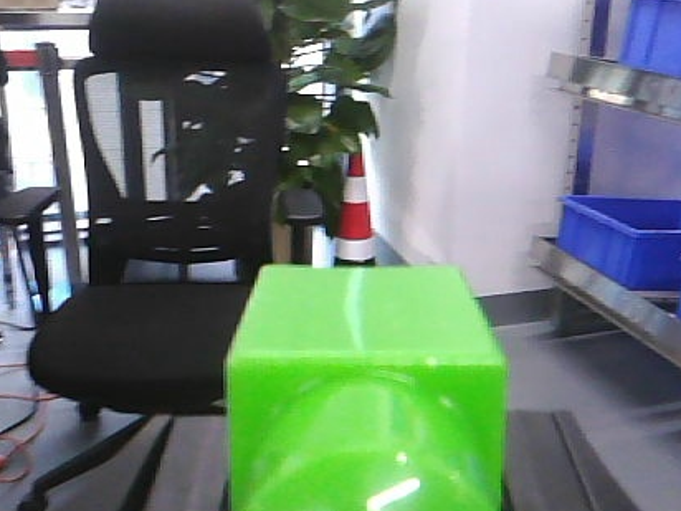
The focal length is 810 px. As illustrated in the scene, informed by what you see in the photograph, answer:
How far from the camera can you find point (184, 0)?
5.814 ft

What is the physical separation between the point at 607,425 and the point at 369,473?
2139 millimetres

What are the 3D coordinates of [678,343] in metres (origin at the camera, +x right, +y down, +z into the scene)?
(0.764, 0.198, 1.831)

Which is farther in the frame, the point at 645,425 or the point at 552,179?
the point at 552,179

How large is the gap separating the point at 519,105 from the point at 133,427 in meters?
1.347

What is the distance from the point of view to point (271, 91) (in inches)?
73.56

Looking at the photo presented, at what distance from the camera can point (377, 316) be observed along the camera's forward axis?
98mm

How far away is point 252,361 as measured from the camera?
0.288 feet

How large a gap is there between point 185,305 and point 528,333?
1201 mm

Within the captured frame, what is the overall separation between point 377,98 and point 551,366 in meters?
1.121

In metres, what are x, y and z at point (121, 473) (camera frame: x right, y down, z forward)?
(-0.026, 0.026, 0.097)

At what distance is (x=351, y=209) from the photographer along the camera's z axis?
103.25 inches

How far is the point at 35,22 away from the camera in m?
2.402

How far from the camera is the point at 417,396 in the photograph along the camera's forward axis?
8.6 cm

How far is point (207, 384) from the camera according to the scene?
150.5 centimetres

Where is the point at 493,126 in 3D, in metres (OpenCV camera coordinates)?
(0.436, -0.368, 2.290)

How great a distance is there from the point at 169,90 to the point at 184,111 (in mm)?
58

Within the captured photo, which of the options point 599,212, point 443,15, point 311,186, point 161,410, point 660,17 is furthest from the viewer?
point 311,186

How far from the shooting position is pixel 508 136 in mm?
2306

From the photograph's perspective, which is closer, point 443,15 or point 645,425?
point 645,425

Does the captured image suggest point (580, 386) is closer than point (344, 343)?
No

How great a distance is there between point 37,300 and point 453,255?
1.182 meters

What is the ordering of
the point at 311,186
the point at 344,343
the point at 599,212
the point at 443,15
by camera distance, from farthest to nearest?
1. the point at 311,186
2. the point at 443,15
3. the point at 599,212
4. the point at 344,343
